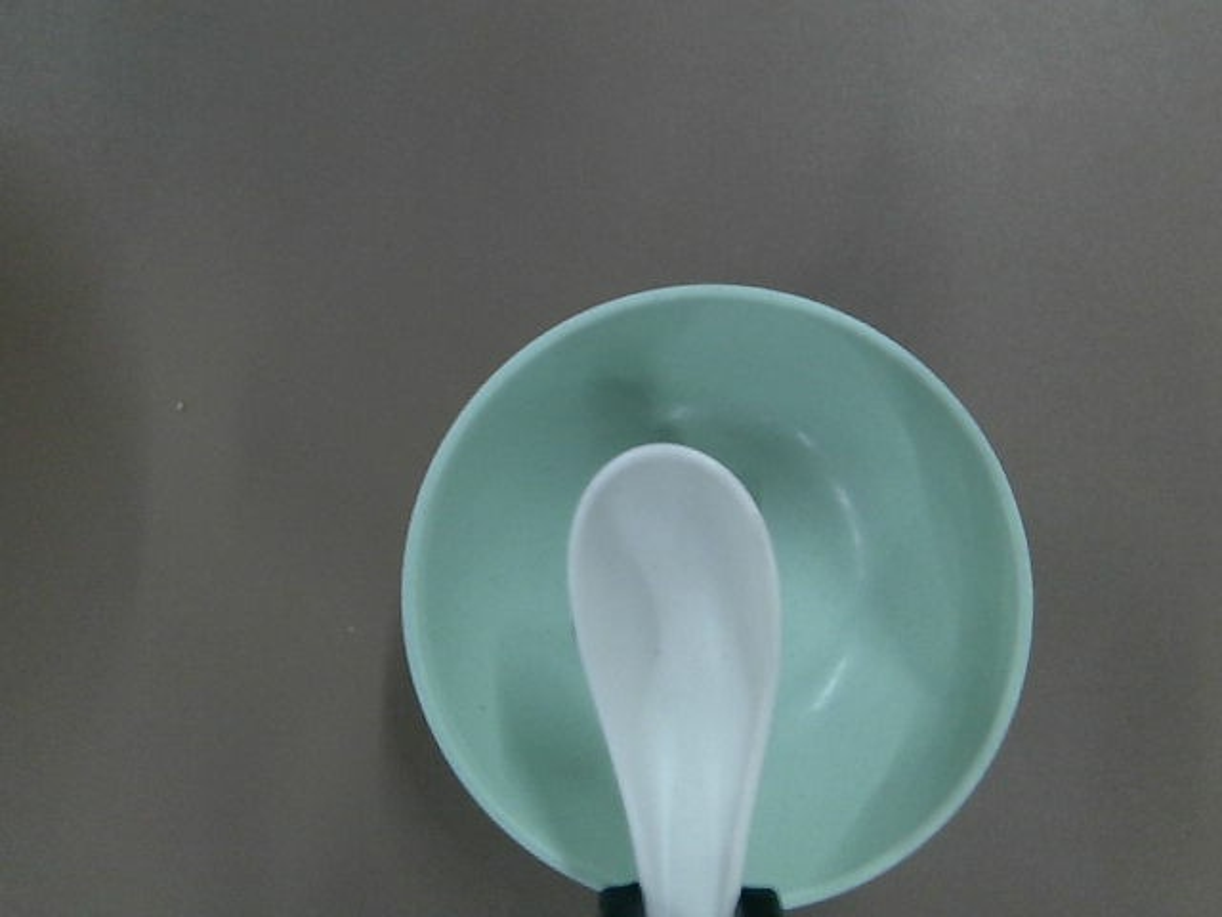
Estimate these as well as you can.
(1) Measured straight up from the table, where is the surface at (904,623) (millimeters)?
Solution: approx. 24mm
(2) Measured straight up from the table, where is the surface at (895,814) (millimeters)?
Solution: approx. 48mm
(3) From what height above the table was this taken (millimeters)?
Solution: approx. 247mm
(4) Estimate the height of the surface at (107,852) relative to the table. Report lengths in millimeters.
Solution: approx. 0mm
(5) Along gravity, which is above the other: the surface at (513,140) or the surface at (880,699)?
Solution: the surface at (880,699)
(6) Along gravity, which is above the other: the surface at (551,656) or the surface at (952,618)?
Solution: the surface at (952,618)
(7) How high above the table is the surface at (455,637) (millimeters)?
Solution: approx. 42mm
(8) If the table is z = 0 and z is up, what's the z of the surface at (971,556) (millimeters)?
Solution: approx. 44mm
